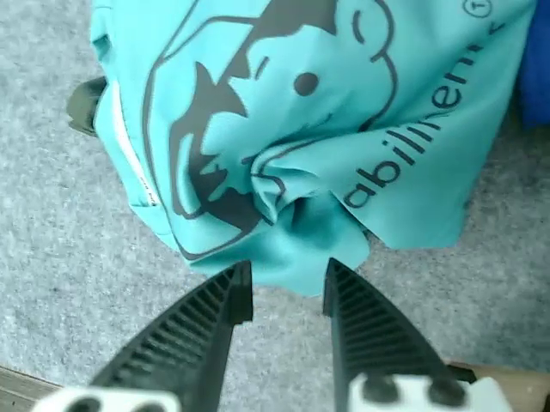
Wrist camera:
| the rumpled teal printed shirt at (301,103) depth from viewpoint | 15 cm |
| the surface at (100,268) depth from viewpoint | 29 cm |
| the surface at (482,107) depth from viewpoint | 16 cm |
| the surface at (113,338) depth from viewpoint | 29 cm |
